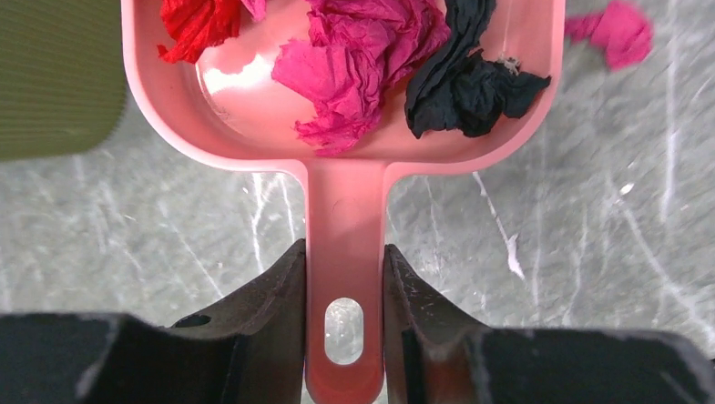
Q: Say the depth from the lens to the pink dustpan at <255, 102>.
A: 6 in
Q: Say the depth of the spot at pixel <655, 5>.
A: 9 in
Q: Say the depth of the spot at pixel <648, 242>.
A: 10 in
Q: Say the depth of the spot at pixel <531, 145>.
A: 10 in
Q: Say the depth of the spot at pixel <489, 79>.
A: 5 in
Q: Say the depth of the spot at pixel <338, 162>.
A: 5 in
